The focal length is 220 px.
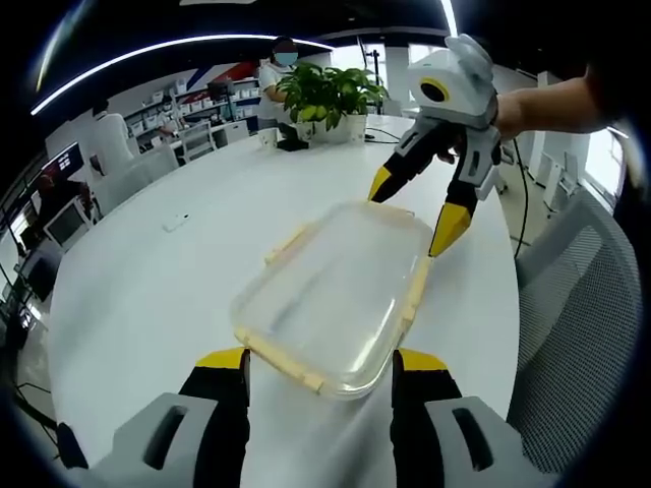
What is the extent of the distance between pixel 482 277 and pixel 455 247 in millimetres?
61

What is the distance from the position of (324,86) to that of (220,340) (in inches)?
28.08

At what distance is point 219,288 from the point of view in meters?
0.238

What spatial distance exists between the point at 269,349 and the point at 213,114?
543.1cm

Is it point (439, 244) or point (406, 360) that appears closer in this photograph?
point (406, 360)

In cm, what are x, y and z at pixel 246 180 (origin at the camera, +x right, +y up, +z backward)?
(-18.9, 17.8, -49.4)

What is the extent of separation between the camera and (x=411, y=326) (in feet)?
0.606

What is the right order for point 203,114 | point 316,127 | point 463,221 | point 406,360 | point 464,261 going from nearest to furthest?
1. point 406,360
2. point 463,221
3. point 464,261
4. point 316,127
5. point 203,114

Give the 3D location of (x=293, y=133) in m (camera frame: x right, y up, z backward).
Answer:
(-0.114, 0.463, -0.750)

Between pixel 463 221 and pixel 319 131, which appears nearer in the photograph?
pixel 463 221

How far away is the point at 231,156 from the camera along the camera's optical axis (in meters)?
0.736

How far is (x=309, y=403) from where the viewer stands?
0.140 meters

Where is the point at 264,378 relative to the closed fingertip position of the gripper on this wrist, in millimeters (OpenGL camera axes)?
(-47, -58, -33)

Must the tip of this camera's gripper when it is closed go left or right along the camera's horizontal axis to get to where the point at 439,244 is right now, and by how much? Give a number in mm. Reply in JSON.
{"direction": "right", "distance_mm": 95}

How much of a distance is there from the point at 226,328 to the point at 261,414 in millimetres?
96

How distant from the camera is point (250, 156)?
67.9 cm

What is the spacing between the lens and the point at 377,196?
8.74 inches

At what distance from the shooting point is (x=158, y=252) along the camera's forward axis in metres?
0.303

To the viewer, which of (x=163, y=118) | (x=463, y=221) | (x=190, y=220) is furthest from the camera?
(x=163, y=118)

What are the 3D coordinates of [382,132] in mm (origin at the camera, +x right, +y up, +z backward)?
(280, 551, -860)

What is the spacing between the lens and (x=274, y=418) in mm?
130

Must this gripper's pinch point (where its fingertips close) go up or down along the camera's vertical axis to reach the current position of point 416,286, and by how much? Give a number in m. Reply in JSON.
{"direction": "up", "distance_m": 0.027}

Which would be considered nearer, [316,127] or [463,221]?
[463,221]

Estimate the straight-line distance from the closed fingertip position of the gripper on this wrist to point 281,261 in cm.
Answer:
6.9

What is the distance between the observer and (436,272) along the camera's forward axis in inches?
9.13

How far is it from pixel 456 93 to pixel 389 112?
3346mm

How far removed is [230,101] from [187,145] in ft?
5.199
